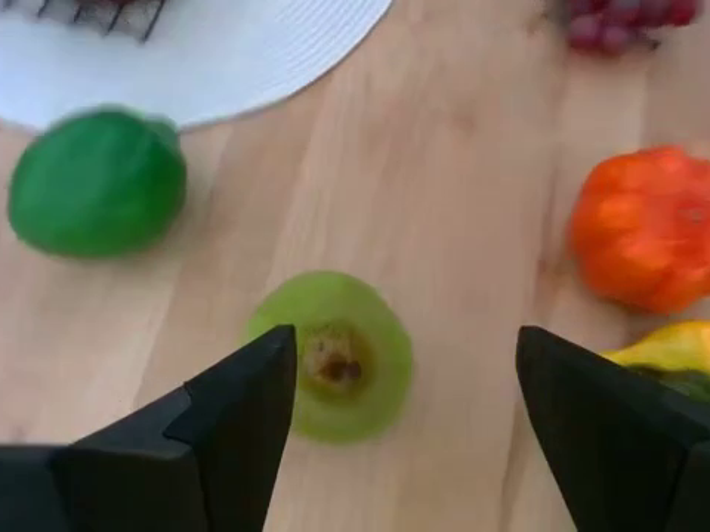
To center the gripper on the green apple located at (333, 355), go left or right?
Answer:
Left
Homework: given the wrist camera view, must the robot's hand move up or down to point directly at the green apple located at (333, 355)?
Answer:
Down
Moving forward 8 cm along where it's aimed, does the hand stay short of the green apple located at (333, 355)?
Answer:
No
